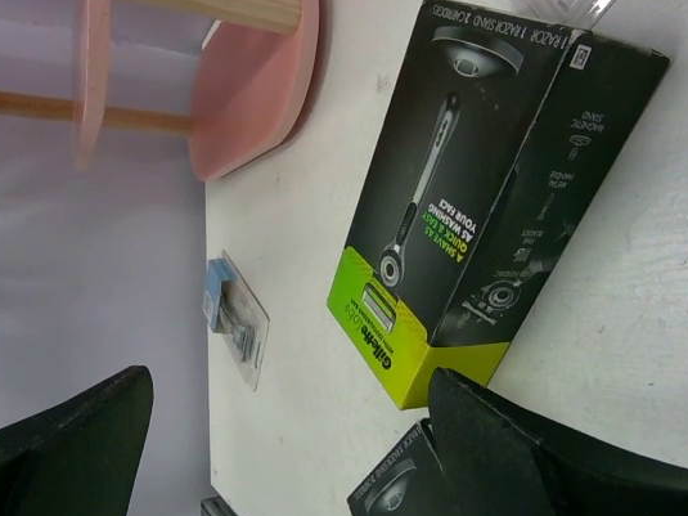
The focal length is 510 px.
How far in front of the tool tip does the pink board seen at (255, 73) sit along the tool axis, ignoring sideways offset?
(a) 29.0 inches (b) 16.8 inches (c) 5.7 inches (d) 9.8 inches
(b)

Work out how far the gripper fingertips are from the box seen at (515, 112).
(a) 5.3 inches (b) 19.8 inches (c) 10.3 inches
(a)

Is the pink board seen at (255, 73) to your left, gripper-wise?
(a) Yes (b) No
(a)

